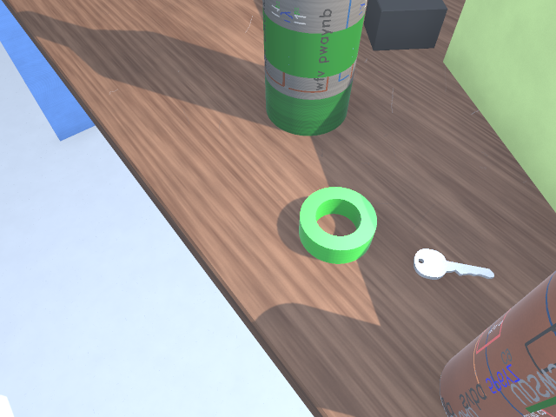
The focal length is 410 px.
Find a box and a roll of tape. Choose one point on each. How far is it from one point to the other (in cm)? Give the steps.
Box: at (404, 23), depth ≈ 41.4 cm
Roll of tape: at (342, 207), depth ≈ 30.5 cm
Gap across the image ≈ 20.1 cm
Depth gap = 41.4 − 30.5 = 10.9 cm
Total distance = √(gap across the image² + depth gap²) = √(20.1² + 10.9²) = 22.9 cm
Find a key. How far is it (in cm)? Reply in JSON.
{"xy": [441, 266], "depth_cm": 28.4}
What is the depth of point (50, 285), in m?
1.142
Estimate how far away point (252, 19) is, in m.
0.473
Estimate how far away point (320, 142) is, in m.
0.358
